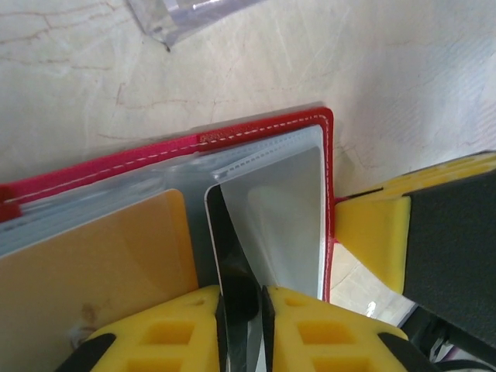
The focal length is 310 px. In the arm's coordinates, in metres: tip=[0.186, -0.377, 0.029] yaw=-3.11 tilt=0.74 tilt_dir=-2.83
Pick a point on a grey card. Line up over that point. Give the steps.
Grey card: at (232, 260)
Spot straight below the gripper: (244, 301)
Gap right in the image ≈ -0.004 m
Gap up in the image ≈ 0.014 m
Image right, in the arm's axes = (cos(yaw), sin(yaw)) = (cos(-3.11), sin(-3.11)) = (-1.000, -0.032)
Image up, in the arm's axes = (-sin(yaw), cos(yaw)) = (0.032, -1.000)
Move = gap right × image right + gap up × image up = -0.004 × (-1.000, -0.032) + 0.014 × (0.032, -1.000) = (0.004, -0.014) m
New position = tip + move = (0.186, -0.377) + (0.004, -0.014) = (0.190, -0.391) m
Distance to move = √(0.004² + (-0.014)²) = 0.015 m
Lined up before the move (within 0.02 m)? 0.015 < 0.02, so yes
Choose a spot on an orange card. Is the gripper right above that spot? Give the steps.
Orange card: at (101, 264)
Spot straight below the gripper: (244, 301)
Gap right in the image ≈ -0.038 m
Gap up in the image ≈ 0.025 m
Image right, in the arm's axes = (cos(yaw), sin(yaw)) = (cos(-3.11), sin(-3.11)) = (-1.000, -0.032)
Image up, in the arm's axes = (-sin(yaw), cos(yaw)) = (0.032, -1.000)
Move = gap right × image right + gap up × image up = -0.038 × (-1.000, -0.032) + 0.025 × (0.032, -1.000) = (0.039, -0.024) m
New position = tip + move = (0.186, -0.377) + (0.039, -0.024) = (0.225, -0.401) m
Distance to move = √(0.039² + (-0.024)²) = 0.046 m
Lined up (within 0.02 m)? 0.046 ≥ 0.02, so no
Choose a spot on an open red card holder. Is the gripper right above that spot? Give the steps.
Open red card holder: at (232, 133)
Spot straight below the gripper: (244, 301)
Gap right in the image ≈ 0.004 m
Gap up in the image ≈ 0.050 m
Image right, in the arm's axes = (cos(yaw), sin(yaw)) = (cos(-3.11), sin(-3.11)) = (-1.000, -0.032)
Image up, in the arm's axes = (-sin(yaw), cos(yaw)) = (0.032, -1.000)
Move = gap right × image right + gap up × image up = 0.004 × (-1.000, -0.032) + 0.050 × (0.032, -1.000) = (-0.002, -0.050) m
New position = tip + move = (0.186, -0.377) + (-0.002, -0.050) = (0.184, -0.427) m
Distance to move = √((-0.002)² + (-0.050)²) = 0.050 m
Lined up (within 0.02 m)? 0.050 ≥ 0.02, so no
